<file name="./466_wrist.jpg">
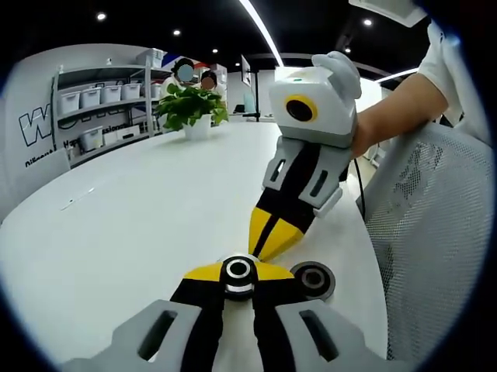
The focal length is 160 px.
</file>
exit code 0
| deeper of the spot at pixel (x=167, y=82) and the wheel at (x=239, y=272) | the spot at pixel (x=167, y=82) |
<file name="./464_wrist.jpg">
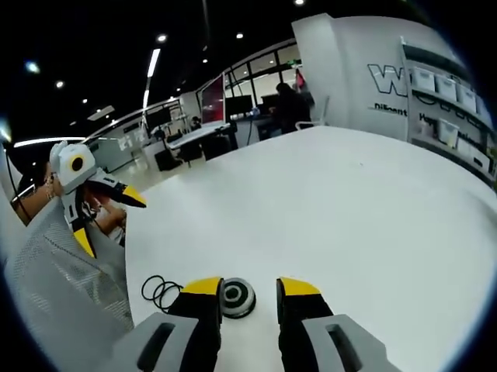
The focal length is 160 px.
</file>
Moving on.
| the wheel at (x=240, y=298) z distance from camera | 13.6 centimetres |
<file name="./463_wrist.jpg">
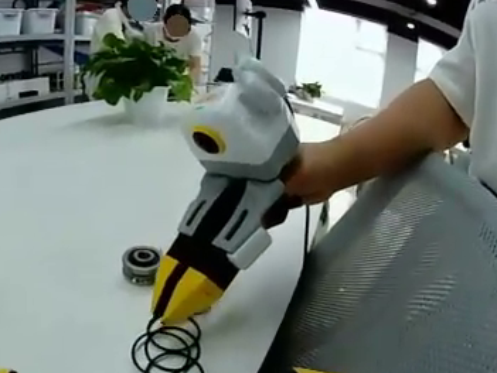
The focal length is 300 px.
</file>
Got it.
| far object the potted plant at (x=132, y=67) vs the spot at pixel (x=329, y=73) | the spot at pixel (x=329, y=73) |
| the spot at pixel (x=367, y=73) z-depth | 506.4 centimetres |
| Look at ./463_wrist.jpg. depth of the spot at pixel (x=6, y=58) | 194.2 centimetres |
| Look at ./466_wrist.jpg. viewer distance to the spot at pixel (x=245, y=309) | 10.2 centimetres |
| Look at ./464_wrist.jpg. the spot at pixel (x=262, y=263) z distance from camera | 19.2 centimetres |
